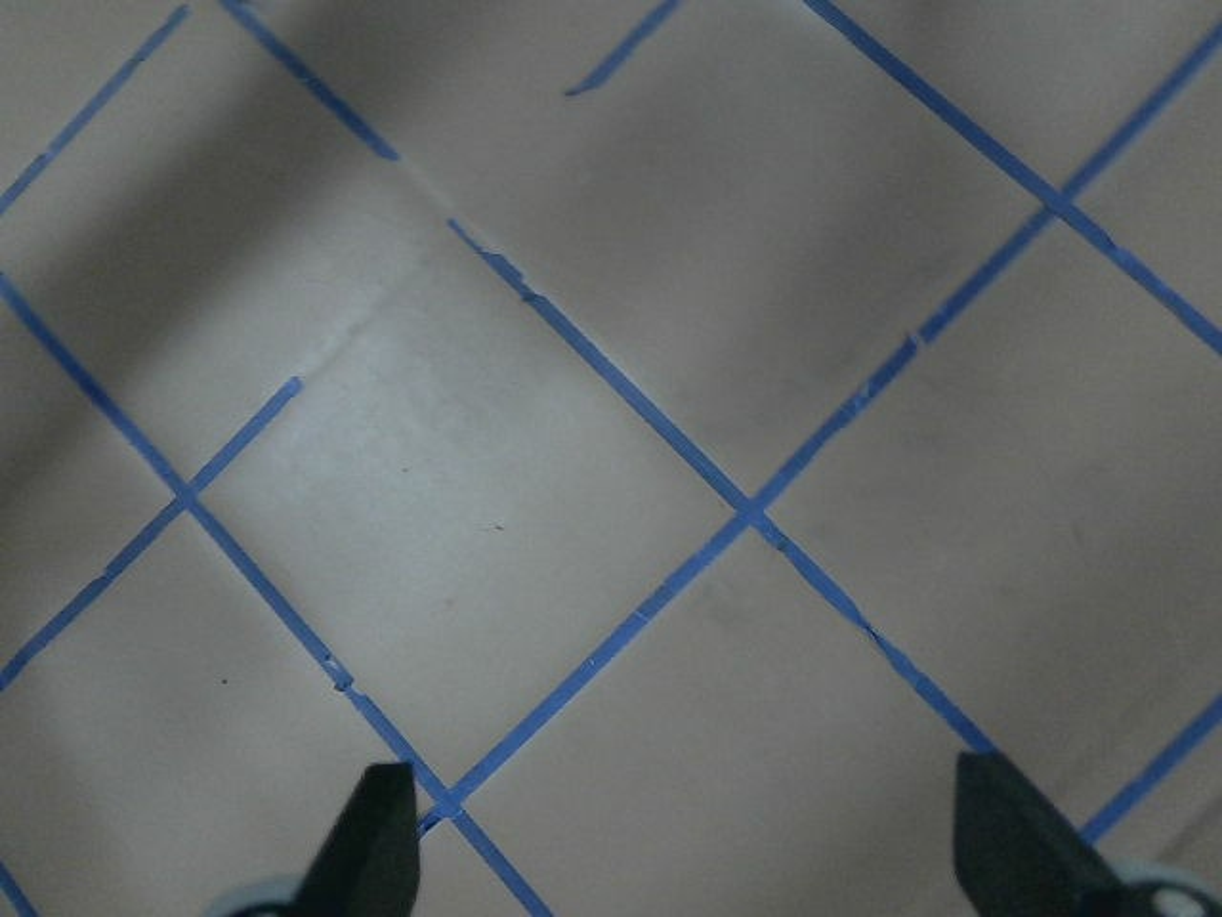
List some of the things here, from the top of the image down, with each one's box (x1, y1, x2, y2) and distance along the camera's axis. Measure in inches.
blue tape strip: [218, 0, 401, 160], 21.5 in
blue tape strip: [0, 6, 189, 216], 22.7 in
blue tape strip: [1062, 21, 1222, 199], 18.6 in
blue tape strip: [918, 208, 1054, 346], 18.9 in
blue tape strip: [756, 338, 918, 508], 19.1 in
blue tape strip: [758, 518, 997, 753], 18.5 in
blue tape strip: [1081, 692, 1222, 844], 17.8 in
blue tape strip: [453, 810, 552, 917], 19.7 in

